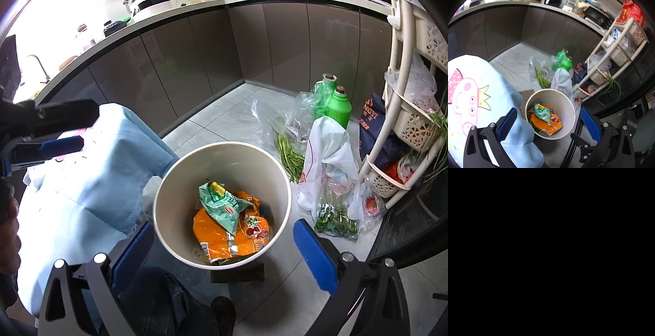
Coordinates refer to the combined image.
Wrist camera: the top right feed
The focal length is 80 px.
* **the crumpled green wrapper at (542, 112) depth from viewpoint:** 0.33 m
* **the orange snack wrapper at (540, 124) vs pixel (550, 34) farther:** pixel (550, 34)
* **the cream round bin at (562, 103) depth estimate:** 0.36 m
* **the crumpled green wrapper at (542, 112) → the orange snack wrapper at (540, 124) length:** 0.05 m
